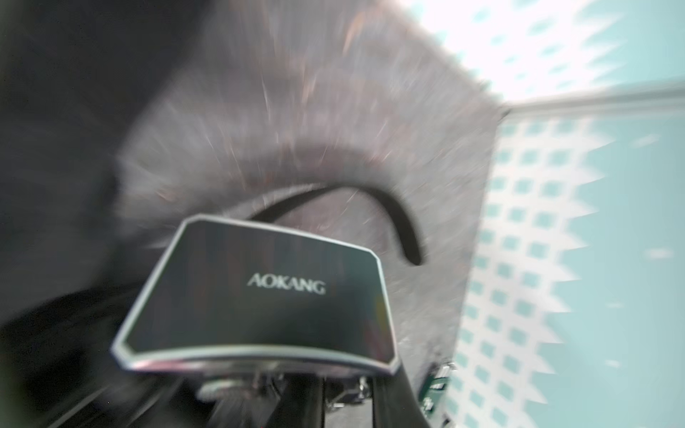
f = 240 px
<question>Let me know whether the spot at (401, 37) is farther from the camera than 100 millimetres.</question>
<answer>yes</answer>
<question>Camera-to-spot at (544, 177) range? Report lengths in millimetres. Tell me briefly.</question>
<answer>496 millimetres or so.</answer>
<question>For this photo, is the spot at (601, 155) or the spot at (568, 52) closer to the camera? Tell me briefly.</question>
<answer>The spot at (568, 52), it seems.</answer>
